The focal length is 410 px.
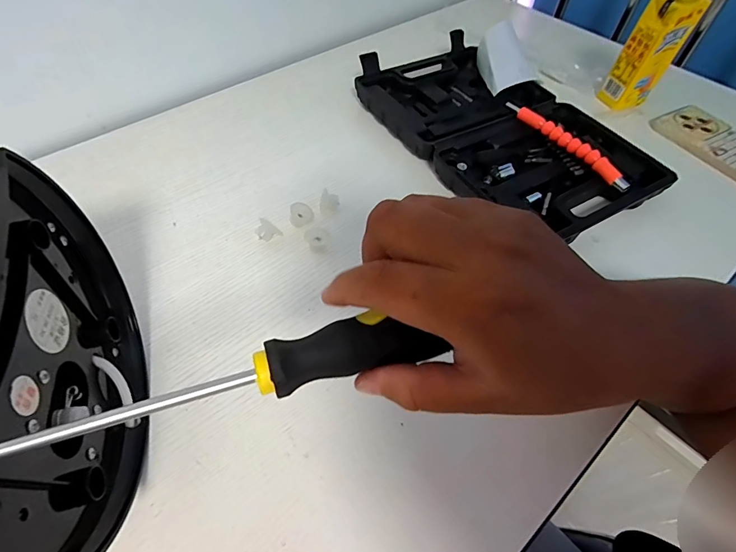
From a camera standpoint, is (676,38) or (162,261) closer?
(162,261)

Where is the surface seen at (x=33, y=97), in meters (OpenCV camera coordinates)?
(-0.371, -0.199, 0.453)

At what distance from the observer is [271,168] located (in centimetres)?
47.4

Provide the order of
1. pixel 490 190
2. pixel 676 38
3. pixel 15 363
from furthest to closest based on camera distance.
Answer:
pixel 676 38 > pixel 490 190 > pixel 15 363

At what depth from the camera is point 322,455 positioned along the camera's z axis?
0.289 meters

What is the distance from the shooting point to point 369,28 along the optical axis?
1.150 meters

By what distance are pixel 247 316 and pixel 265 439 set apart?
0.107 m

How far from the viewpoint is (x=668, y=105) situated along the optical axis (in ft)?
2.463

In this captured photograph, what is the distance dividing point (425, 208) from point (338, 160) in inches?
13.67

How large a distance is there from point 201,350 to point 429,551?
223 millimetres

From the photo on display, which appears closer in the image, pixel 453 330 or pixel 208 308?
pixel 453 330

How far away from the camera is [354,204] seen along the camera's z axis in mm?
430

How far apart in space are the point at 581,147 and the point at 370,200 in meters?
0.236

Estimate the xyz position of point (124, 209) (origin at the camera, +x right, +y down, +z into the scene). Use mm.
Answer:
(-254, -69, 426)

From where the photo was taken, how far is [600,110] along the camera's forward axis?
0.599 meters

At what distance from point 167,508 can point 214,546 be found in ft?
0.135

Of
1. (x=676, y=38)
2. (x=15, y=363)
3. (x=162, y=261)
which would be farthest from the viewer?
(x=676, y=38)

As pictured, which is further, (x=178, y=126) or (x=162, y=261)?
(x=178, y=126)

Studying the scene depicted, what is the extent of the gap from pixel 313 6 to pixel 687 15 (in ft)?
3.184

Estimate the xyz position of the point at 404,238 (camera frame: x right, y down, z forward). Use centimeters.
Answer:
(1.3, -1.4, 14.7)

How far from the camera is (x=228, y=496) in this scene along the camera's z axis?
27.3cm

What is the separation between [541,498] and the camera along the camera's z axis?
0.257m

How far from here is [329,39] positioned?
1.224 meters
